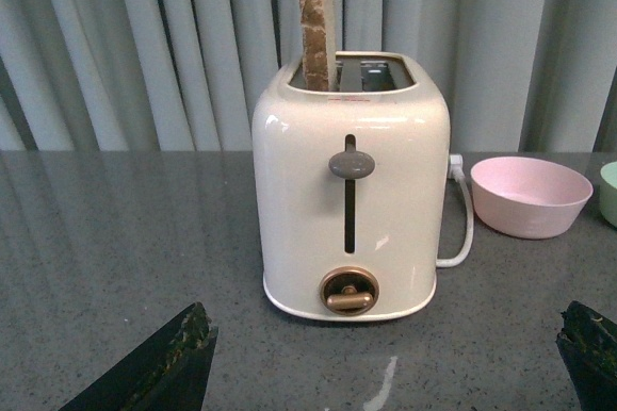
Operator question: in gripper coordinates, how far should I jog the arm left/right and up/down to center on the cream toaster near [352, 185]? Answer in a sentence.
It's 0.1 inches to the left and 1.2 inches down.
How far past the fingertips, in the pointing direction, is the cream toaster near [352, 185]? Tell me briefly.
About 5.3 inches along the axis.
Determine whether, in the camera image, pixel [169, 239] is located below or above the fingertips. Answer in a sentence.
In the camera image, pixel [169, 239] is above the fingertips.
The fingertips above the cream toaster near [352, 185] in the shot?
No.
